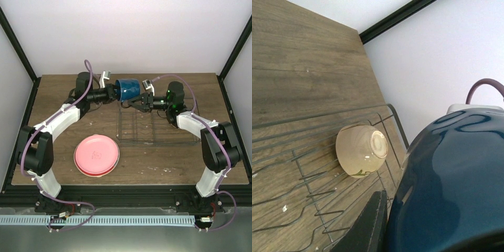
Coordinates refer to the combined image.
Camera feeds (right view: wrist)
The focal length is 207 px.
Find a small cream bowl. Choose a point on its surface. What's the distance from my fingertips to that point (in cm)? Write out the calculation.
Where the fingertips would meet: pixel (395, 202), depth ≈ 9.5 cm
Small cream bowl: pixel (361, 150), depth ≈ 38.8 cm
Ahead = object depth - fingertip depth = 38.8 - 9.5 = 29.3 cm
Right of the fingertips ≈ -6.1 cm
Down from the fingertips ≈ 0.8 cm
Total distance = √(ahead² + right² + down²) = √(29.3² + (-6.1)² + 0.8²) = 29.9 cm
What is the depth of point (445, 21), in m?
0.64
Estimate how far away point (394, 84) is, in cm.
74.3
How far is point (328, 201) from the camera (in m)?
0.37
